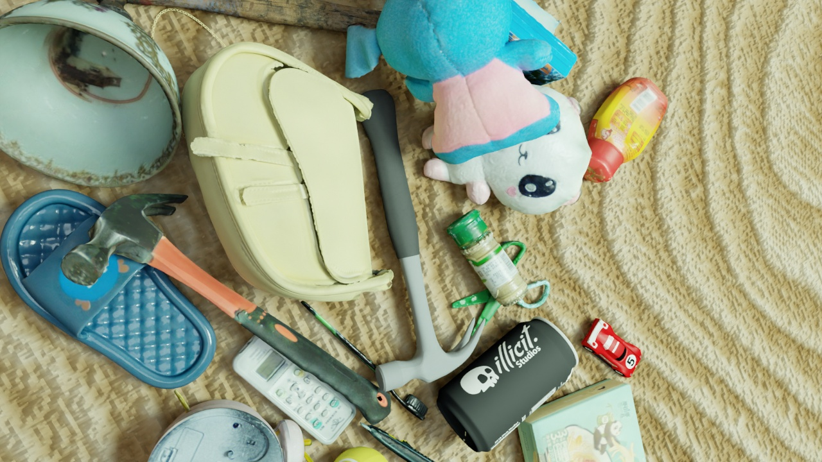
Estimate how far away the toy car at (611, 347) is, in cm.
71.8
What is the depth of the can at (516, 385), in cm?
63.7
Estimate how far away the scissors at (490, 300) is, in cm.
67.7
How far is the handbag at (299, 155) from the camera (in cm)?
53.3
